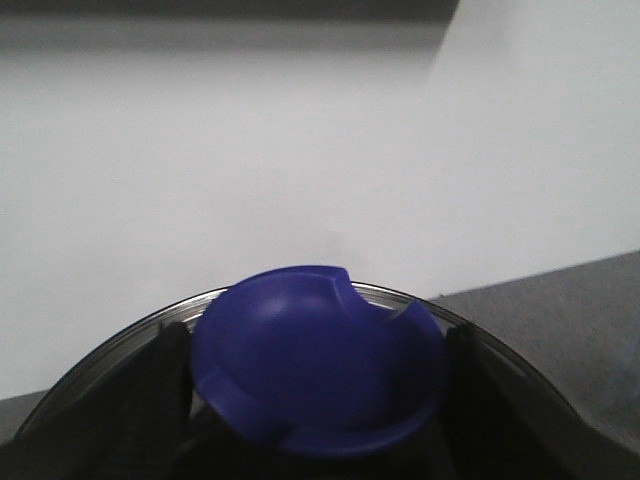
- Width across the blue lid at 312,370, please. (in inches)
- Around 2.2 inches
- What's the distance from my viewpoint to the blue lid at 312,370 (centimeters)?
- Around 12.0 centimeters
